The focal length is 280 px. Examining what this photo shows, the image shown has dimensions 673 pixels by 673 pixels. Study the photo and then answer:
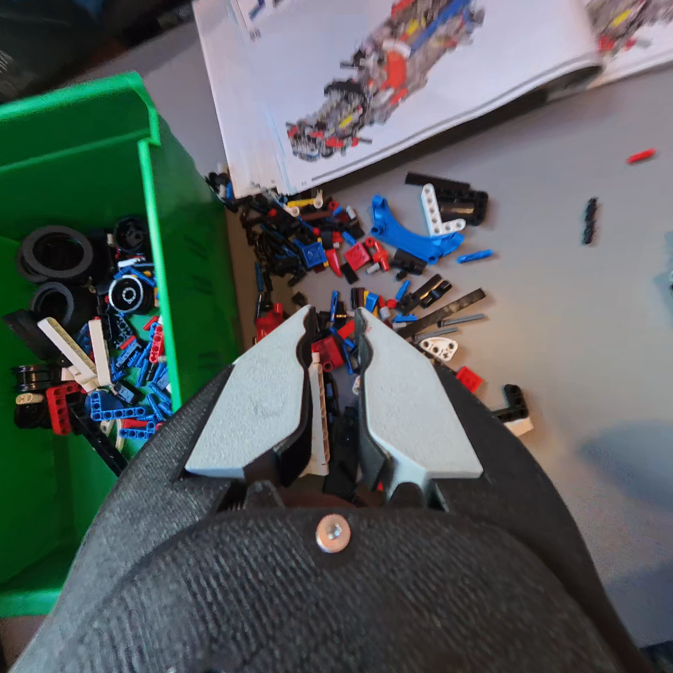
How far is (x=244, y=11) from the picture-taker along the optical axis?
0.238m

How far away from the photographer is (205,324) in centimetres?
16.9

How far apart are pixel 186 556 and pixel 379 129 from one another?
0.254 m

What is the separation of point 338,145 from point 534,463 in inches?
9.12

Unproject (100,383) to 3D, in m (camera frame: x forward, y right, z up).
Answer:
(0.230, -0.192, -0.038)

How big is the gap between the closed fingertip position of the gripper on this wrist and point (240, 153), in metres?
0.182

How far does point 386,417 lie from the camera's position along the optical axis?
76 millimetres

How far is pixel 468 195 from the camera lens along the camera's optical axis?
0.684ft

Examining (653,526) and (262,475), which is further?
(653,526)

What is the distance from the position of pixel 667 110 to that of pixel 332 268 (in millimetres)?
263

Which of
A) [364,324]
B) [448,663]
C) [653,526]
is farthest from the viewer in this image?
[653,526]

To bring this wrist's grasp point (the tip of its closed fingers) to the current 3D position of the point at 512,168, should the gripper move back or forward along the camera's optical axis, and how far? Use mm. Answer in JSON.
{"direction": "forward", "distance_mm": 61}

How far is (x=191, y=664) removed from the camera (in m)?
0.037

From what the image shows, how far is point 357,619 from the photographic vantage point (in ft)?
0.134

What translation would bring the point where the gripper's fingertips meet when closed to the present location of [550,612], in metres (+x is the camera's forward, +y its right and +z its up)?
(-0.111, 0.032, -0.055)

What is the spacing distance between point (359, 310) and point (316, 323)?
93 mm

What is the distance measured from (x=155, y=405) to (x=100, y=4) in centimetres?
34.1

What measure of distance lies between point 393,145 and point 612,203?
6.40 inches

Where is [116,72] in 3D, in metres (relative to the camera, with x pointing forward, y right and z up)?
(0.261, -0.204, 0.244)

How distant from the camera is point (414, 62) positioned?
210 mm

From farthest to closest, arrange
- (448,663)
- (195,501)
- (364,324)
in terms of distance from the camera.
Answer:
(364,324) > (195,501) > (448,663)

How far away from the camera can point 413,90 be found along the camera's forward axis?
0.680ft

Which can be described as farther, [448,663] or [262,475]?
[262,475]

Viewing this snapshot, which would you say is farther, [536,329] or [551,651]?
[536,329]

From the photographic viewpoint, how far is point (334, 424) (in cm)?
21.1

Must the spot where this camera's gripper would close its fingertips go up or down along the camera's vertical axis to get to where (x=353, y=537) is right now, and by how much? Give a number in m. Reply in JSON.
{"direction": "down", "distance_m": 0.050}

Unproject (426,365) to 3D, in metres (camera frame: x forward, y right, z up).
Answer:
(0.094, 0.030, -0.010)
